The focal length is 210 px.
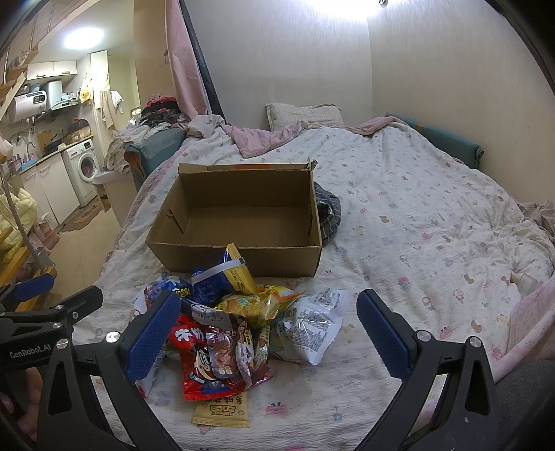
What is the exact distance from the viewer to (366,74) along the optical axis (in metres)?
1.38

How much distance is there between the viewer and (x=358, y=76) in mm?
1399

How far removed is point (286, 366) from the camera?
0.714 feet

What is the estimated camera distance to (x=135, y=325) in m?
0.07

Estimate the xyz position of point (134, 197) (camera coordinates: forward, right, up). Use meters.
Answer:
(0.867, -0.639, 0.158)

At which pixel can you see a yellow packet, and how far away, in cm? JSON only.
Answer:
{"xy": [257, 305], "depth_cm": 24.7}

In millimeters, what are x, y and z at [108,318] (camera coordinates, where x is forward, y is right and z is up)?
(274, -283, -155)

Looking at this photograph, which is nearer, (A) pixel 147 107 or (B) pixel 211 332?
(B) pixel 211 332

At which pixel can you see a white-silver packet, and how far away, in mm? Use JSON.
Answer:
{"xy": [312, 323], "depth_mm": 208}

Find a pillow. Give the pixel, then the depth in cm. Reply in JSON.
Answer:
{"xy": [302, 115], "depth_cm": 148.5}

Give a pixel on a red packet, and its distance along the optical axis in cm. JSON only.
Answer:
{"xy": [205, 362], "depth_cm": 19.6}

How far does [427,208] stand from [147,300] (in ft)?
2.16

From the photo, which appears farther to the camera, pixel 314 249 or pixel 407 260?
pixel 407 260

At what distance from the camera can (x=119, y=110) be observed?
215.2 centimetres

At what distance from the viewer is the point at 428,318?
0.24 metres

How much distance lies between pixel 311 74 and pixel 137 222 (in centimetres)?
173.9

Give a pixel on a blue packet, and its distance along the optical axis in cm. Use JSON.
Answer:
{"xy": [212, 281], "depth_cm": 25.7}

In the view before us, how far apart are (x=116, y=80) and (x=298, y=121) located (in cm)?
313.9

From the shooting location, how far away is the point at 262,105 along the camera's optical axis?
155.8cm

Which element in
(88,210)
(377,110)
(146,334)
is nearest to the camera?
(146,334)

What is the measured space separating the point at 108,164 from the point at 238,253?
37.97 inches

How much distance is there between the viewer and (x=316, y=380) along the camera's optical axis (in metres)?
0.20
